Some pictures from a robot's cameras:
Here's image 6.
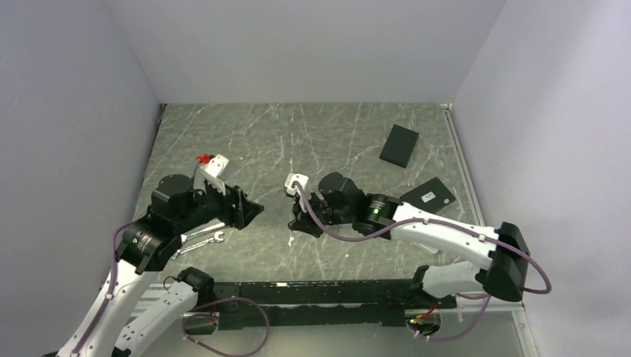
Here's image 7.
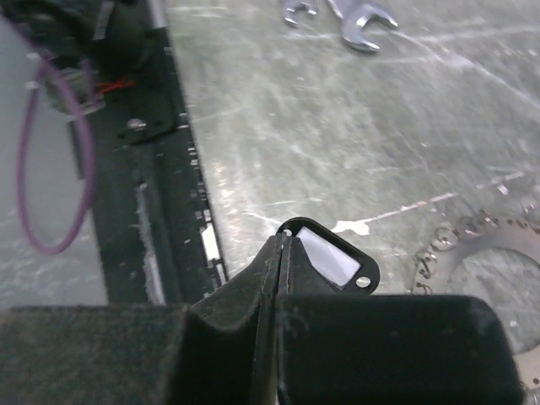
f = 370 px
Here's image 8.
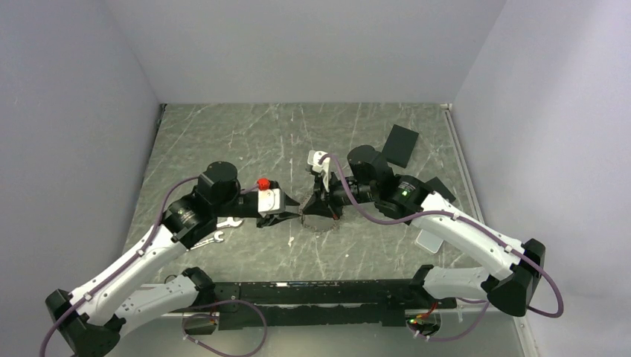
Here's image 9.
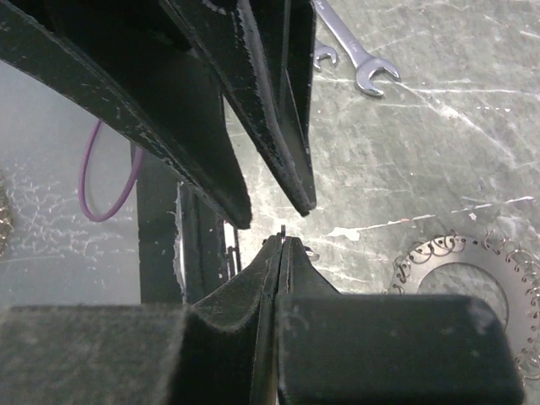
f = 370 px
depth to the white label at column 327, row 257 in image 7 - 5.8 in
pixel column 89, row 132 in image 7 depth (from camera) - 15.4 in
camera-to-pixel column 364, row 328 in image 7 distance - 1.2 in
